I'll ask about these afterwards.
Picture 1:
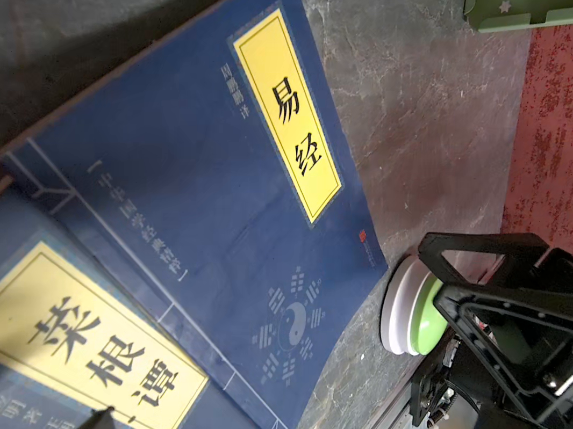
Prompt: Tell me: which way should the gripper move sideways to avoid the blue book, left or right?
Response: Right

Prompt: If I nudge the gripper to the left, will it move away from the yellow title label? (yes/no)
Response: No

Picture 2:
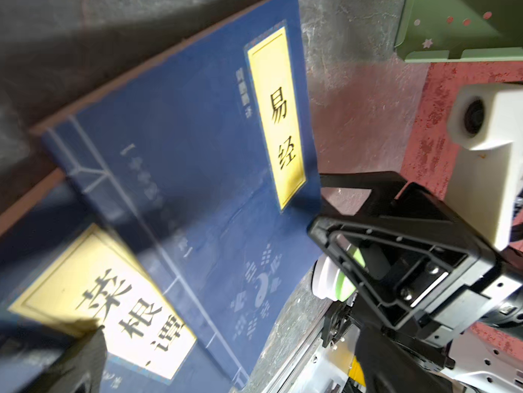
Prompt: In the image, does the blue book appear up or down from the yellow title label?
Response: Down

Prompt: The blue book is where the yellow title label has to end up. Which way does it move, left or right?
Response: Left

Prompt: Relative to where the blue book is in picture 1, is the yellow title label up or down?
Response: Down

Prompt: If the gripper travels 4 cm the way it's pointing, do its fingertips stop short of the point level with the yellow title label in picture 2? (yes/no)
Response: Yes

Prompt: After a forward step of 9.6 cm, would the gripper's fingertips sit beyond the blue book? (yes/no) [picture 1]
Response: Yes

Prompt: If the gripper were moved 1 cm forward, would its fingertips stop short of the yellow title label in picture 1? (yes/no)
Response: Yes

